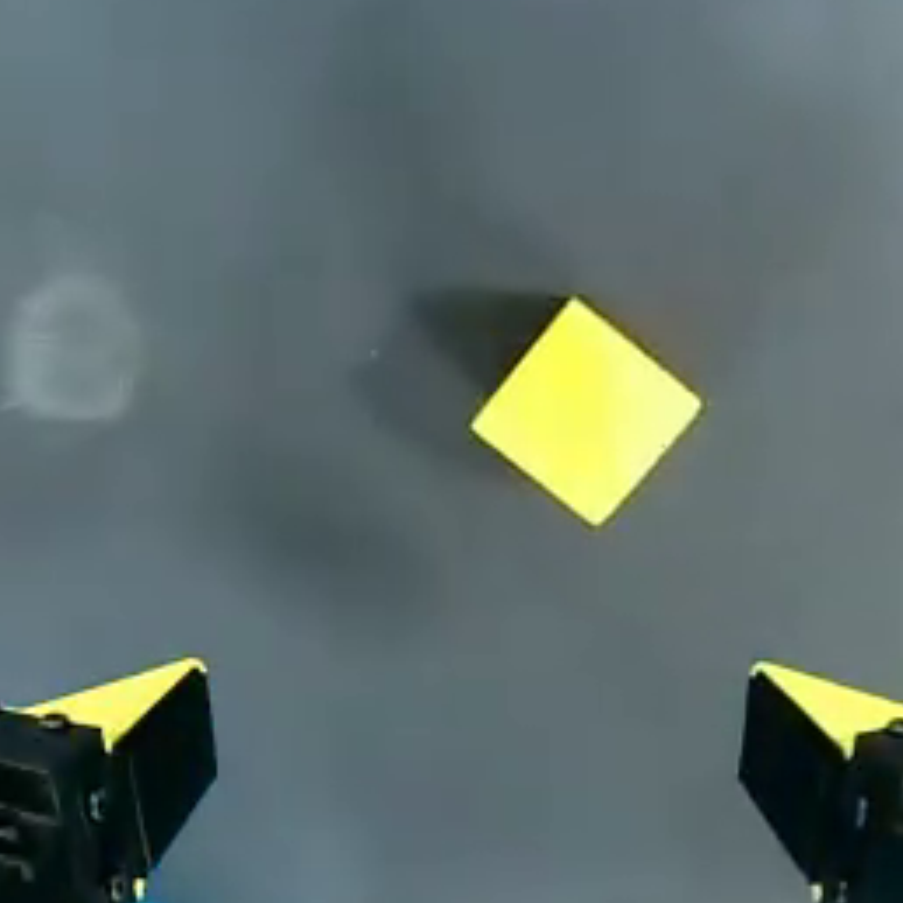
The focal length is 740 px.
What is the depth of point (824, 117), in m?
0.144
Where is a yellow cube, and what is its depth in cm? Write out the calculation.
Position in the image: (586, 418)
Opposite edges: (522, 362), (653, 468)
Apparent size = √((653 − 522)² + (468 − 362)²) = 169 px
Real size ≈ 3.1 cm
Depth = focal length × real size ÷ apparent size = 740 × 3.1 ÷ 169 = 13.6 cm
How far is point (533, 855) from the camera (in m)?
0.180
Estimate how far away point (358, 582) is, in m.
0.174
